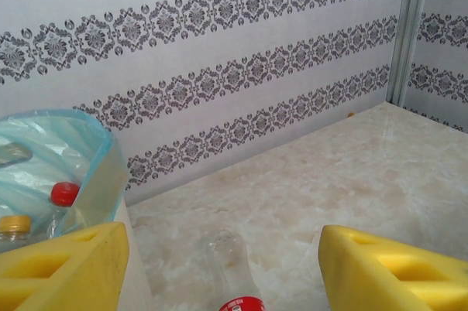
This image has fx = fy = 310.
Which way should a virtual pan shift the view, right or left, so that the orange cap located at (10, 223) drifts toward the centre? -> left
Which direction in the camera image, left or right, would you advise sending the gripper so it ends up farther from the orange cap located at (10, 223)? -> right
